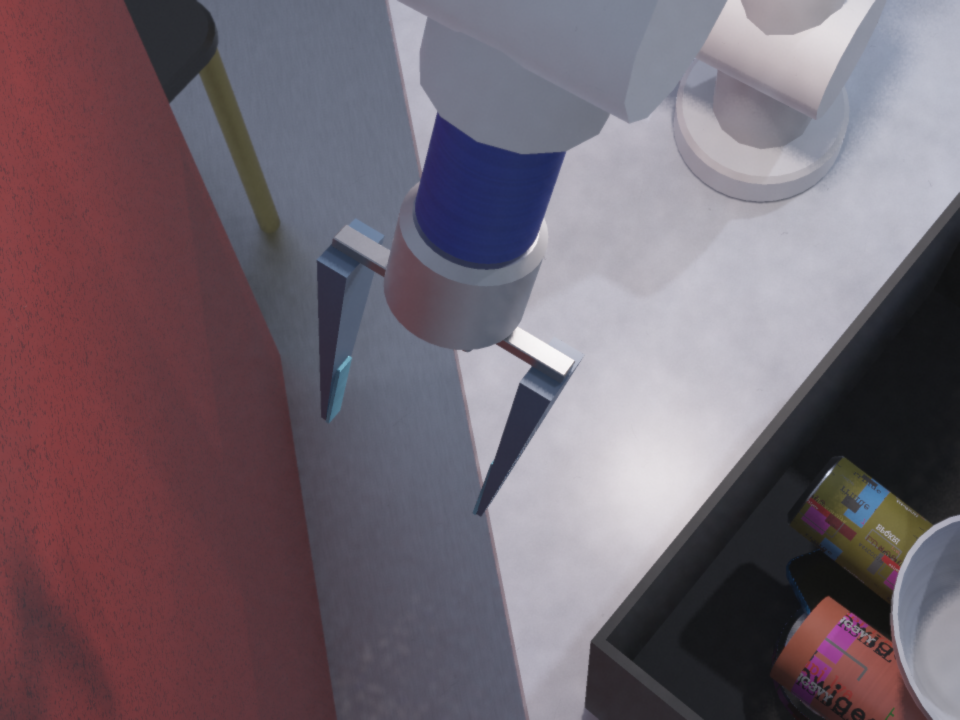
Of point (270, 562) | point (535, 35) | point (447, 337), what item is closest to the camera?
point (535, 35)

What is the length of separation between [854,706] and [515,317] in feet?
1.277

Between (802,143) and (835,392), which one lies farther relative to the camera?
(802,143)

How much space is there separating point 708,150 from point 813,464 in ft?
0.751

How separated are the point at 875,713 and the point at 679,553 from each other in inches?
5.89

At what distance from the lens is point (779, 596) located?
1084mm

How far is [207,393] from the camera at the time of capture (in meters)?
1.384

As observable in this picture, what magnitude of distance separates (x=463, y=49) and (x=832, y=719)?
1.785 ft

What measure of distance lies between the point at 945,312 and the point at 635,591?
0.396 meters

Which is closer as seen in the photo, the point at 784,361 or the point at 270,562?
the point at 784,361

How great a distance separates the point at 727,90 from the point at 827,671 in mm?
400

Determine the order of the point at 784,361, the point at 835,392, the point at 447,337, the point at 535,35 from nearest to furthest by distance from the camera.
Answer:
1. the point at 535,35
2. the point at 447,337
3. the point at 835,392
4. the point at 784,361

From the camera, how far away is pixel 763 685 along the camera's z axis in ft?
3.493

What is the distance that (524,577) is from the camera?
1.099 meters

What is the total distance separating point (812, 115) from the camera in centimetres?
106.2

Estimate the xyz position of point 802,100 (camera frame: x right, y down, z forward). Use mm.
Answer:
(201, -162, 1048)

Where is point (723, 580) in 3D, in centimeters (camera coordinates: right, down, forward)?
(15.8, 14.3, 108.9)

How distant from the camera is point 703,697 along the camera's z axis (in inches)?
41.88

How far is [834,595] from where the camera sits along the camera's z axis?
40.90 inches

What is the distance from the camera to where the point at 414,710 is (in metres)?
1.928

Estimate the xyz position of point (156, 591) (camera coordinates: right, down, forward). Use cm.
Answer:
(-19.4, 13.9, 100.7)

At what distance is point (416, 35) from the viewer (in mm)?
1245
